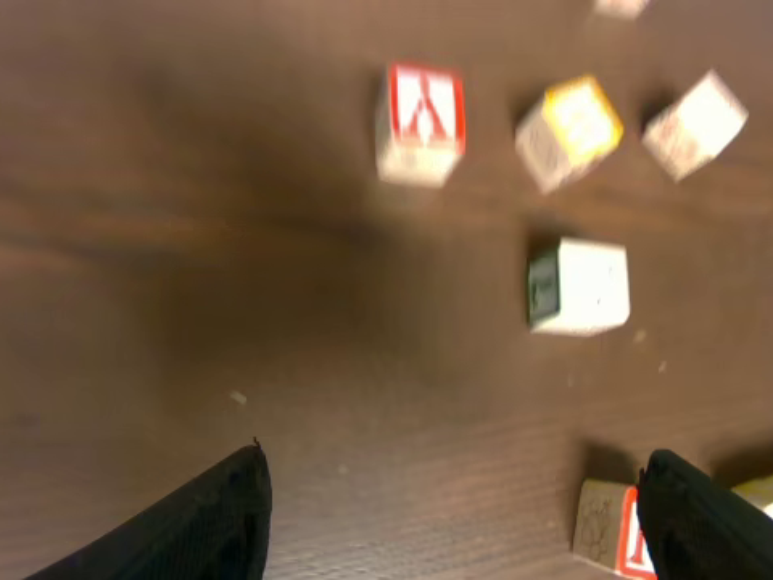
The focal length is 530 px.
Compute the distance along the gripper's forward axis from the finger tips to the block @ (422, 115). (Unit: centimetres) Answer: 13.3 centimetres
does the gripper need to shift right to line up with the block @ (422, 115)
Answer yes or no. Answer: No
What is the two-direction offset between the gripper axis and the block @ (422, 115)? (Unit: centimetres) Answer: Left 1.2 centimetres, then up 4.5 centimetres
